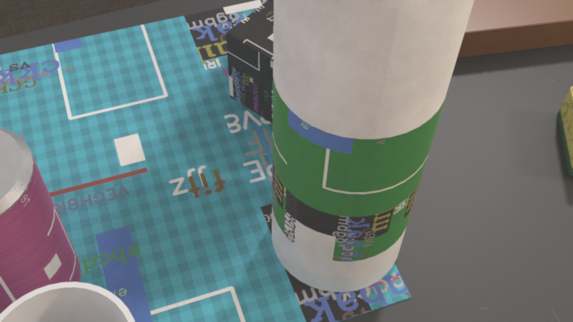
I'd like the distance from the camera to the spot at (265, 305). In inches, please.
Depth: 17.1 inches.
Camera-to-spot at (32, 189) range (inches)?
13.7 inches, roughly.
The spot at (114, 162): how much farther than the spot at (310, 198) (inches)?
Just about 5.2 inches.
